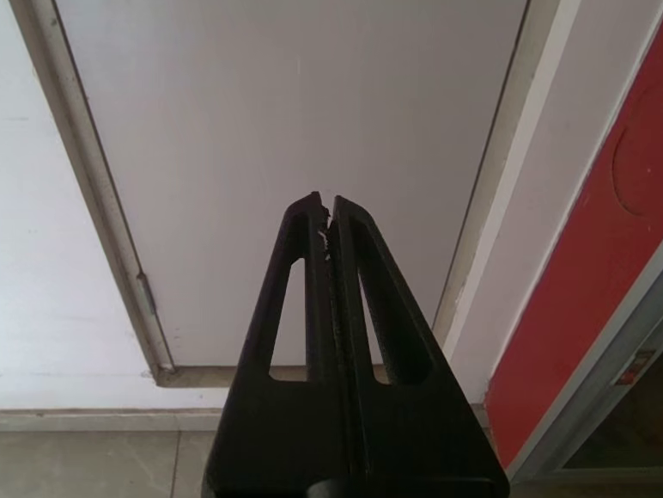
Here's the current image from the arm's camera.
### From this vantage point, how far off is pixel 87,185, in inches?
28.7

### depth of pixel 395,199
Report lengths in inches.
31.6

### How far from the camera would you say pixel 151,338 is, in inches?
40.1

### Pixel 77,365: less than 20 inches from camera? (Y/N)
N

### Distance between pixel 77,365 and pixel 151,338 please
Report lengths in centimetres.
15.6

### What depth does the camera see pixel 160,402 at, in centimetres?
114.0

